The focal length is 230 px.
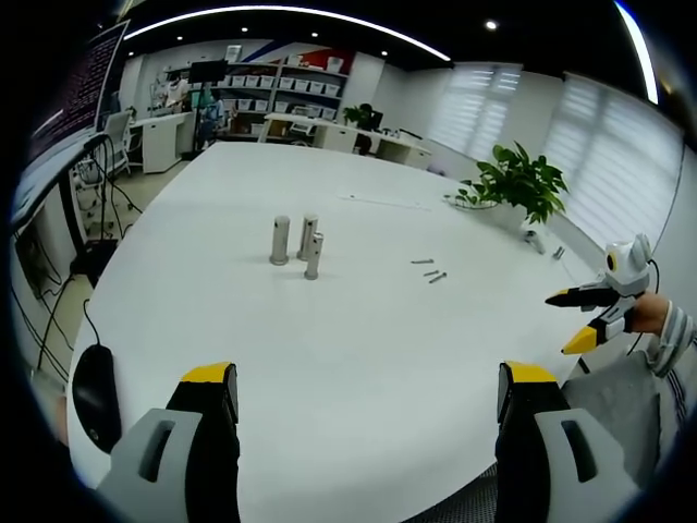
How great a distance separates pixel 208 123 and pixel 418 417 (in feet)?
13.594

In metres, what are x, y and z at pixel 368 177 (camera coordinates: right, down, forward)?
(0.015, -0.311, 0.762)

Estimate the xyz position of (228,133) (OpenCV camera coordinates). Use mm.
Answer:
(-2496, -2436, 3168)

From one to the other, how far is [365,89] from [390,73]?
32.27 inches

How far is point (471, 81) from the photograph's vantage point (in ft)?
8.415

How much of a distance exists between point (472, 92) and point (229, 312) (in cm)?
414.6

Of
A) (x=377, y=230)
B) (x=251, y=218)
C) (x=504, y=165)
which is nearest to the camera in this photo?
(x=251, y=218)

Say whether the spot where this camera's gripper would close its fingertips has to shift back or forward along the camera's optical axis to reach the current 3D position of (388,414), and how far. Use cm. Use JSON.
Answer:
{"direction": "forward", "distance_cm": 6.5}

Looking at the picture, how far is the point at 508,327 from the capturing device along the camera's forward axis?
32.7 centimetres

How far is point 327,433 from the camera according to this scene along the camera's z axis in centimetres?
15.4

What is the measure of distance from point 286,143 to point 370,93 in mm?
2207

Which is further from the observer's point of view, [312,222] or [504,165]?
[504,165]

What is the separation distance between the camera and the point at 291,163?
67.9 centimetres

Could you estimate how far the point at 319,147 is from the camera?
9.178ft

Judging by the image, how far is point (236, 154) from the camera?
0.662 metres

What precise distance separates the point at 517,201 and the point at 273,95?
190.70 inches

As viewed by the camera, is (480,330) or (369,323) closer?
(369,323)

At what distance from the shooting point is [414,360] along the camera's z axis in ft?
0.784

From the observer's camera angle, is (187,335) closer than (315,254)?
Yes

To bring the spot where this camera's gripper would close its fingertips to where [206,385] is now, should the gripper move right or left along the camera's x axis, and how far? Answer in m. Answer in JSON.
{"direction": "left", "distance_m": 0.068}

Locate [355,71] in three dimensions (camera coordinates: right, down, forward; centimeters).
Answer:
(-18.9, -417.8, 363.5)

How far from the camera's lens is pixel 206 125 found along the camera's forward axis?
8.132 ft

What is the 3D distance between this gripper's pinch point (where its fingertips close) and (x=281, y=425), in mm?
106

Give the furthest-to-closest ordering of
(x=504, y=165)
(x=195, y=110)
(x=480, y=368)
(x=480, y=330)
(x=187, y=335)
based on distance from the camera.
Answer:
(x=195, y=110) > (x=504, y=165) > (x=480, y=330) > (x=480, y=368) > (x=187, y=335)

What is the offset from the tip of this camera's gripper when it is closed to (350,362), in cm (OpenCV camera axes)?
(-1.8, 3.8, 10.2)

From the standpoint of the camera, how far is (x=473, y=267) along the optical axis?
0.453 metres

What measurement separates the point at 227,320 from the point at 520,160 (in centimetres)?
101.3
